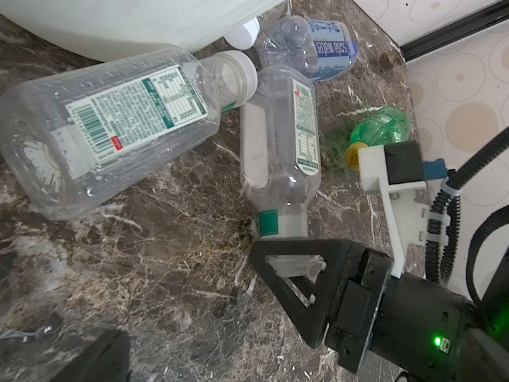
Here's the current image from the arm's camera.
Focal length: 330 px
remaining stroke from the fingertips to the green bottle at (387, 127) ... 34.0 centimeters.
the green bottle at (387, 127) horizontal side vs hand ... Right.
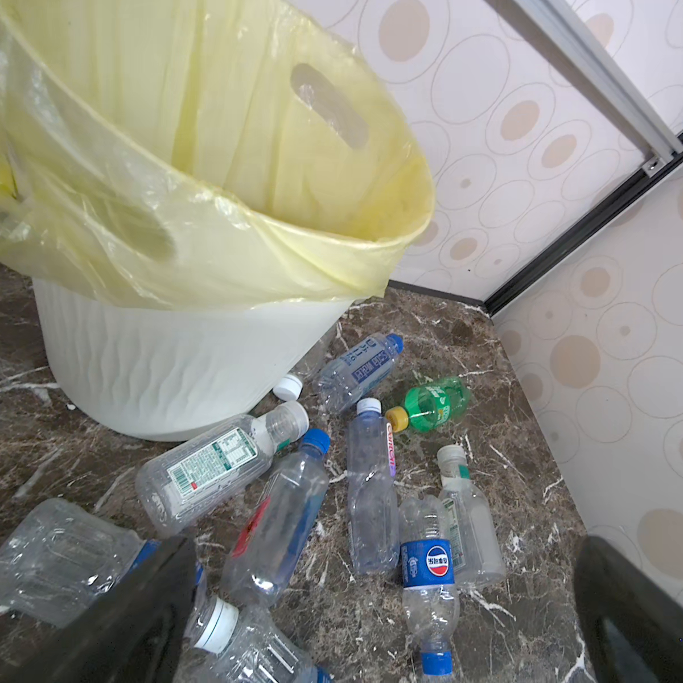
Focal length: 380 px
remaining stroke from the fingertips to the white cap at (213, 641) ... 10.2 centimeters.
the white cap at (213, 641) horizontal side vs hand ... Left.
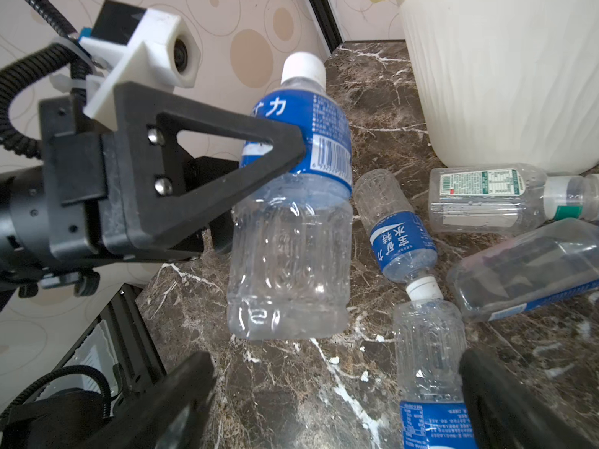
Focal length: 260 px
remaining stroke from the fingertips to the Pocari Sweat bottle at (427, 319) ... 10.0 centimeters.
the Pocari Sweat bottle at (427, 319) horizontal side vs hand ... Right.
